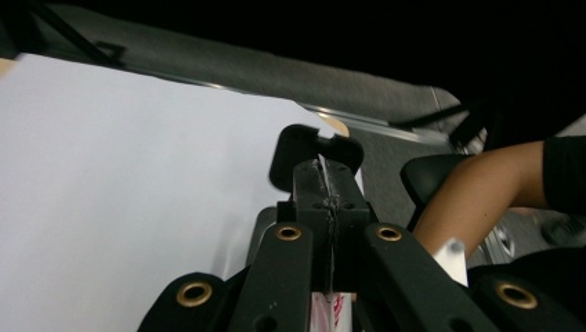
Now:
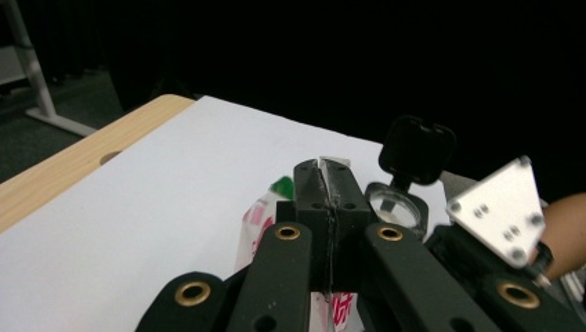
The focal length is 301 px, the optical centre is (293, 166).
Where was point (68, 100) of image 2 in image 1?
out of view
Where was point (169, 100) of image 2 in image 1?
out of view
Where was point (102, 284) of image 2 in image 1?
out of view
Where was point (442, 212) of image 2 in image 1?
hidden
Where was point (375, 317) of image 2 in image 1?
on the gripper
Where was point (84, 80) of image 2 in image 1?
out of view
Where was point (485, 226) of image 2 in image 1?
out of view
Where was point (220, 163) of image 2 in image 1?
[63, 183]
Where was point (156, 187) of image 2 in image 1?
out of view
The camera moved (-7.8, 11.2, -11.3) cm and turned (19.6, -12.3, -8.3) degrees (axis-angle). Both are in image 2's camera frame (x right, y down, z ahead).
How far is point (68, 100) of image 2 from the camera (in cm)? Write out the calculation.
Same point in image 1: out of view, so can't triangulate
Estimated depth: about 188.5 cm
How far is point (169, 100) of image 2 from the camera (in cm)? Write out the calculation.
Same point in image 1: out of view, so can't triangulate
Estimated depth: about 65.2 cm
